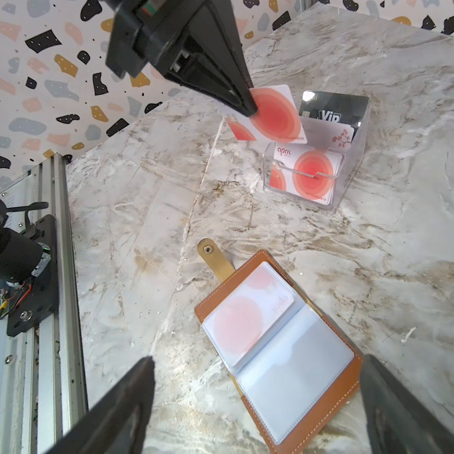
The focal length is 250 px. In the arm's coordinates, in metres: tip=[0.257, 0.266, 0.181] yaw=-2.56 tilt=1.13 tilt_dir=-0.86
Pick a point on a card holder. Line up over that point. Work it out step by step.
Card holder: pixel (296, 382)
Going straight down, the gripper lands at: (302, 401)
Error right in the image ≈ -0.003 m
Error up in the image ≈ 0.014 m
Image right, in the arm's axes = (cos(yaw), sin(yaw)) = (cos(-2.56), sin(-2.56)) = (-0.836, -0.549)
Image up, in the arm's axes = (-sin(yaw), cos(yaw)) = (0.549, -0.836)
Move = error right × image right + error up × image up = -0.003 × (-0.836, -0.549) + 0.014 × (0.549, -0.836) = (0.010, -0.010) m
Target = tip + move = (0.257, 0.266) + (0.010, -0.010) = (0.267, 0.256) m
Length of the move = √(0.010² + (-0.010)²) = 0.014 m
Lined up before the move (within 0.02 m)? 0.014 < 0.02, so yes
